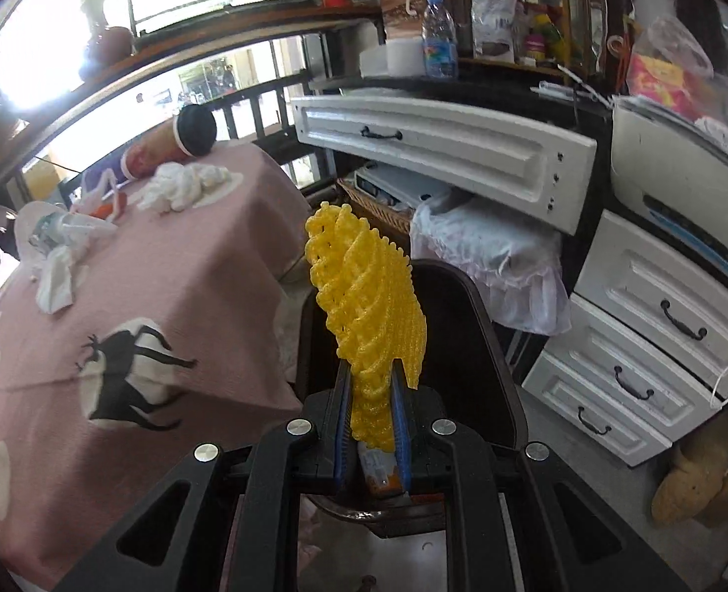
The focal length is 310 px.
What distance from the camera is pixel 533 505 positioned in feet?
0.150

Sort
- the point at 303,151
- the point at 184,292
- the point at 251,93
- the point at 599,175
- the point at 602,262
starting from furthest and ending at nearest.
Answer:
the point at 303,151, the point at 251,93, the point at 602,262, the point at 599,175, the point at 184,292

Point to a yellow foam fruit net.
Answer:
[369,316]

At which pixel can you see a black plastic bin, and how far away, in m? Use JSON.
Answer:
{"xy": [475, 351], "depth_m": 0.330}

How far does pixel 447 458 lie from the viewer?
0.221 ft

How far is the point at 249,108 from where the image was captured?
116.1 centimetres

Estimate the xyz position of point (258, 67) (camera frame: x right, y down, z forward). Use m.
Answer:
(-0.508, -1.074, 1.076)

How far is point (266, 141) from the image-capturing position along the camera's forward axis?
129.1 centimetres

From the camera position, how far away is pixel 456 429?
0.073 metres

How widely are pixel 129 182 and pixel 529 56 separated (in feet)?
2.825

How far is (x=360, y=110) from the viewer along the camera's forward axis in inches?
21.81

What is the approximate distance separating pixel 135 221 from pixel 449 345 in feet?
1.434

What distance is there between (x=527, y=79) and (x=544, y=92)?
0.116m

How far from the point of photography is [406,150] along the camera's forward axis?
0.528m

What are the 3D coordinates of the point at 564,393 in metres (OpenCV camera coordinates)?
(0.466, 0.228, 0.572)

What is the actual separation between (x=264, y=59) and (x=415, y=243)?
1.221 metres

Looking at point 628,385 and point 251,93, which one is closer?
point 628,385

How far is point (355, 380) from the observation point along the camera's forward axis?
104 millimetres

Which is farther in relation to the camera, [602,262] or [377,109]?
[377,109]
